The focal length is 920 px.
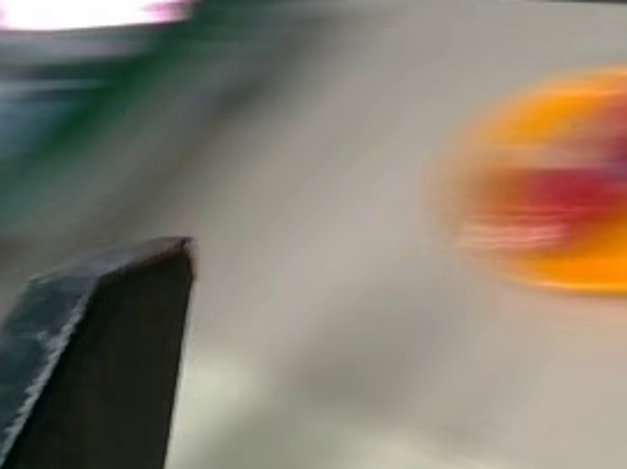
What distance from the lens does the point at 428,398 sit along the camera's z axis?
422 mm

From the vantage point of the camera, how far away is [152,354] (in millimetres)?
87

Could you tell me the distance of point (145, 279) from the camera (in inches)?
3.47

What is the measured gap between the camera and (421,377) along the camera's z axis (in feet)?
1.424

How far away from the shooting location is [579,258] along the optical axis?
1.418 feet

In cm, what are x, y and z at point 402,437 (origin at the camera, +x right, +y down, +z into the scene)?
(4.1, 9.1, 41.0)

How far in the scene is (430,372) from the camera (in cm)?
43.5

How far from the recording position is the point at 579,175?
18.31 inches

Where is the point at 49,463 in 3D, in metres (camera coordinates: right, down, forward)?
(-0.018, 0.016, 0.067)

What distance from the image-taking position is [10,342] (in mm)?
73

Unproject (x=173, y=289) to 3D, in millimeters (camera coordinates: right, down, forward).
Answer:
(-14, 6, 96)

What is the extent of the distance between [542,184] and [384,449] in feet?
0.533

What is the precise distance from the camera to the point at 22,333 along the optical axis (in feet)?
0.241
